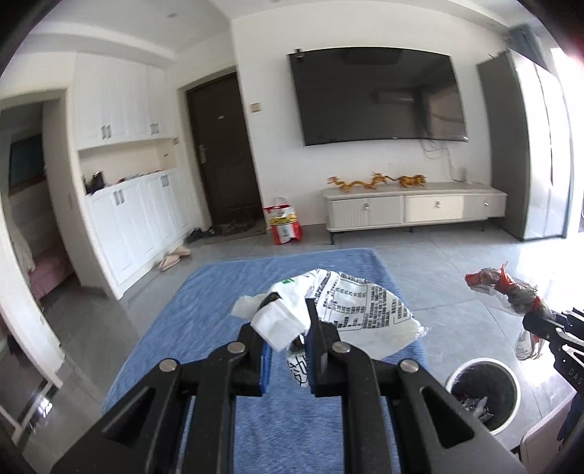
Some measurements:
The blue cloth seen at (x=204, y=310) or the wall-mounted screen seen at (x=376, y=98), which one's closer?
the blue cloth
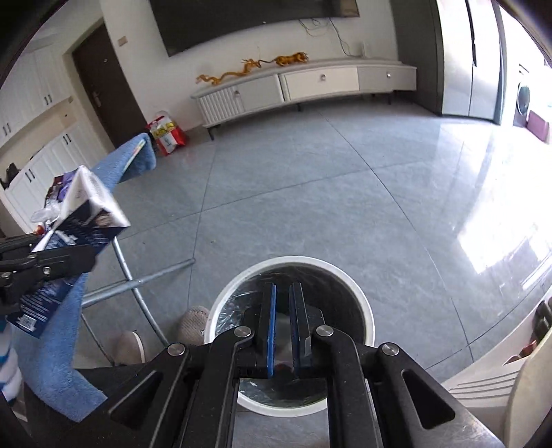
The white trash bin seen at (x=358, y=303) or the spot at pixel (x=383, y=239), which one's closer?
the white trash bin seen at (x=358, y=303)
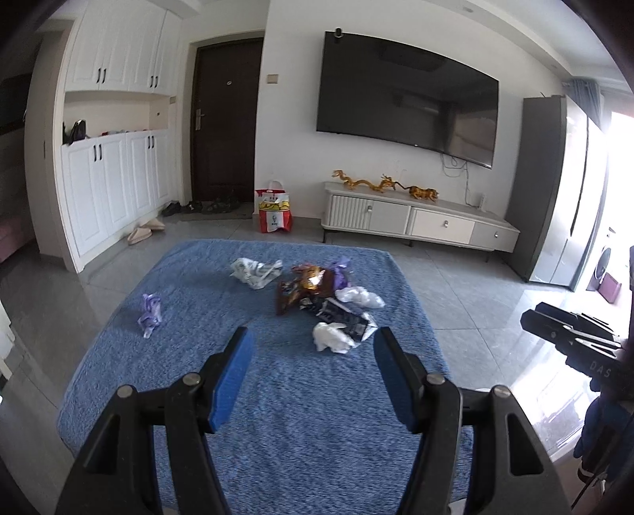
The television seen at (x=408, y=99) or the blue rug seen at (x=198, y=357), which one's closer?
the blue rug
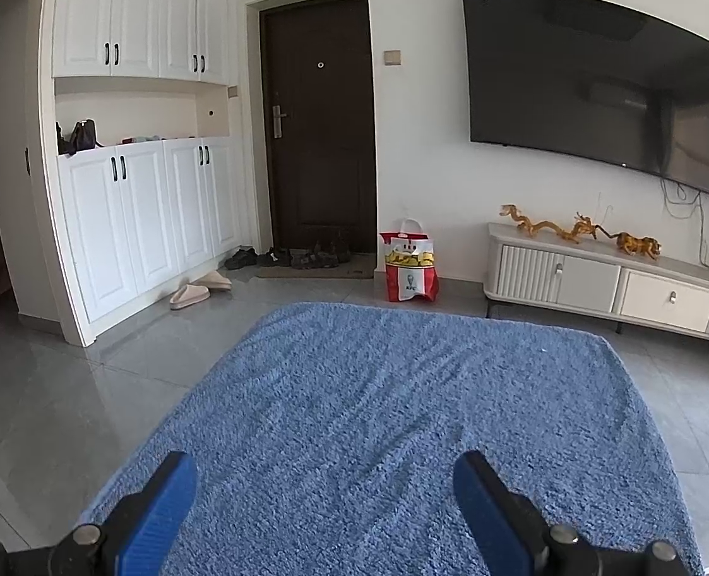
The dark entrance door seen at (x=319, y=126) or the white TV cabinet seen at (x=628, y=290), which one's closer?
the white TV cabinet
